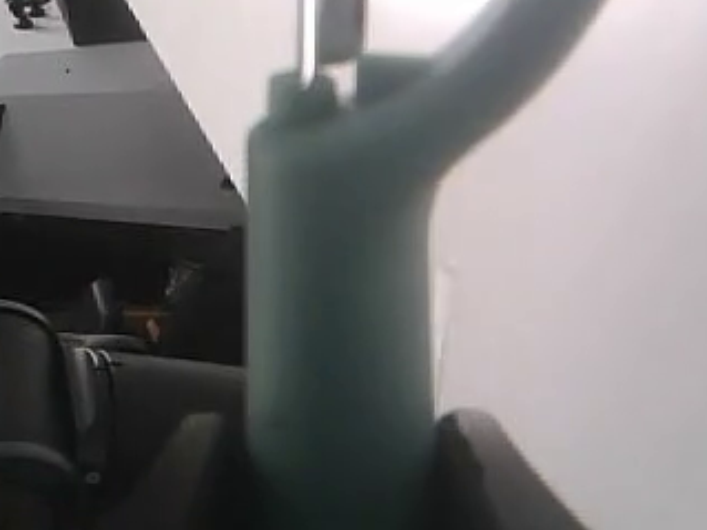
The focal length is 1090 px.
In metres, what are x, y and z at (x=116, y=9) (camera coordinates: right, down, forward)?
(-0.346, -0.372, 1.571)

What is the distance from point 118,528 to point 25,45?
64.20 inches

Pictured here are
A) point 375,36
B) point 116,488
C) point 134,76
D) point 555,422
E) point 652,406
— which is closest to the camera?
point 652,406

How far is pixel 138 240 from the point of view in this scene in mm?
1751

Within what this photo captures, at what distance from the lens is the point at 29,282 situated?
175.0 cm

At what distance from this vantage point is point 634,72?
342mm

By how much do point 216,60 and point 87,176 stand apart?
1.002 meters

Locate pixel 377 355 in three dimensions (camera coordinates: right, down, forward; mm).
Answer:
(2, 9, 104)

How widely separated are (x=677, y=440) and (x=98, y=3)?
54.85 inches

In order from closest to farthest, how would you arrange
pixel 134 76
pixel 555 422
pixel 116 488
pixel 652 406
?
pixel 652 406, pixel 555 422, pixel 116 488, pixel 134 76

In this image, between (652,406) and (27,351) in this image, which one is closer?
(652,406)

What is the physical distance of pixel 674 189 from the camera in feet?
1.048

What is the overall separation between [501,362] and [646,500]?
8.0 cm

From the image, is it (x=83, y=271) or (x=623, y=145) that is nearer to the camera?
(x=623, y=145)

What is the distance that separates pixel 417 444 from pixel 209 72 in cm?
62.8

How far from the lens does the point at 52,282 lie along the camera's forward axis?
1.753 metres

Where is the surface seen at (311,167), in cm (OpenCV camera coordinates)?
(-0.4, -0.9, 10.3)

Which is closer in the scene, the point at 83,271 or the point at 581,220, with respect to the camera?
the point at 581,220

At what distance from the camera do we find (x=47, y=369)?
435 mm

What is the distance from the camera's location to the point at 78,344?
0.458 metres

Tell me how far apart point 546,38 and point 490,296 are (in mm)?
288

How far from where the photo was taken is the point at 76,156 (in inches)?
64.29

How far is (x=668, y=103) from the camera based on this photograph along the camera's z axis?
327 millimetres
